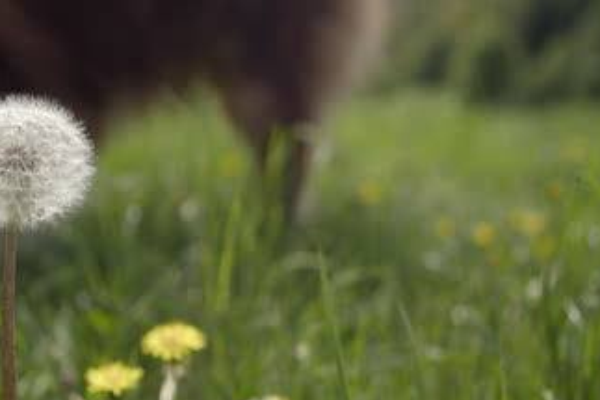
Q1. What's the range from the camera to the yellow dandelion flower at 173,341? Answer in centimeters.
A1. It's 57.9 centimeters away.

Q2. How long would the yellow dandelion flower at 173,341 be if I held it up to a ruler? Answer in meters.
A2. It measures roughly 0.035 meters.

